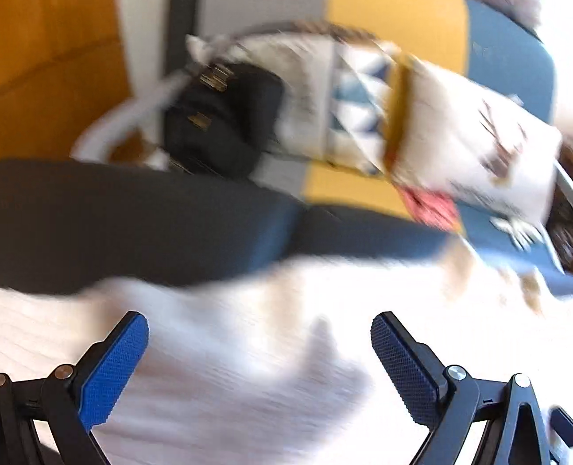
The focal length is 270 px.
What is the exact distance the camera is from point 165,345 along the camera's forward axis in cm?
12.4

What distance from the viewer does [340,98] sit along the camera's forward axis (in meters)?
0.516

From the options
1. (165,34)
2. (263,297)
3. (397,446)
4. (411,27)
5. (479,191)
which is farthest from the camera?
(165,34)

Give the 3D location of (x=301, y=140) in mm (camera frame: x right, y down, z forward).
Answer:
(38, -211, 604)

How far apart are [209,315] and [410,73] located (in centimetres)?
64.4

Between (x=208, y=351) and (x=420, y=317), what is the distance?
119 mm

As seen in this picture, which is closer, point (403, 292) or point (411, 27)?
point (403, 292)

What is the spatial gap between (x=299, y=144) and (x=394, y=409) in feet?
1.913

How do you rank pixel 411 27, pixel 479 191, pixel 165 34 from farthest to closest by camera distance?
1. pixel 165 34
2. pixel 479 191
3. pixel 411 27

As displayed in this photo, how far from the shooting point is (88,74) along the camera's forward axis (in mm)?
734

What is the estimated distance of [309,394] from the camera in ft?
0.369

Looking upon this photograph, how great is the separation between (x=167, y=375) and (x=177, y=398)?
0.044ft

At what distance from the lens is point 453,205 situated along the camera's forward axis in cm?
50.9

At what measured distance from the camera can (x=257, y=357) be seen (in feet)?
0.412

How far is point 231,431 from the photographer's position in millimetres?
99

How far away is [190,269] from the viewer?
0.159 meters

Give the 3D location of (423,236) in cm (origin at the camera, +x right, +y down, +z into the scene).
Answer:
(9.9, 0.3, 18.0)

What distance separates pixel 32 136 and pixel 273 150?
0.822 metres

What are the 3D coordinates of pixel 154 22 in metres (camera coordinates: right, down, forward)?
(-0.505, -0.867, 0.771)

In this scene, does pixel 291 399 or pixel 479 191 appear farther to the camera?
pixel 479 191

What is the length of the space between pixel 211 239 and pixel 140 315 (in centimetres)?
8.3

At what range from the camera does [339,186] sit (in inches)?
20.81

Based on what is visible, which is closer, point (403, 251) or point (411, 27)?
point (403, 251)
